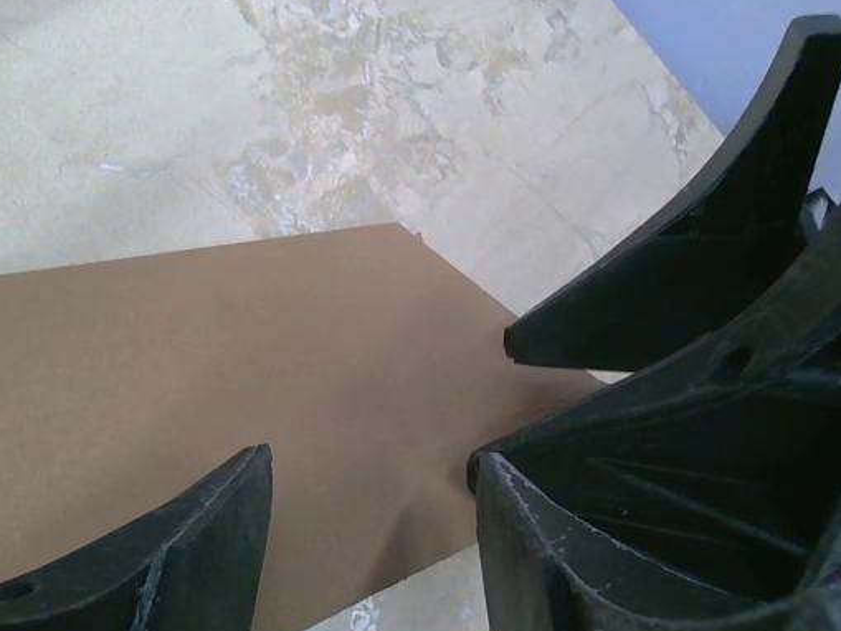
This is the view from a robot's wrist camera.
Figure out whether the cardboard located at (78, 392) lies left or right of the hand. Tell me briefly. Left, no doubt.
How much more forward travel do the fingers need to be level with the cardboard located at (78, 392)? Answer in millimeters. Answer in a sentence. The cardboard located at (78, 392) is 31 millimetres ahead.
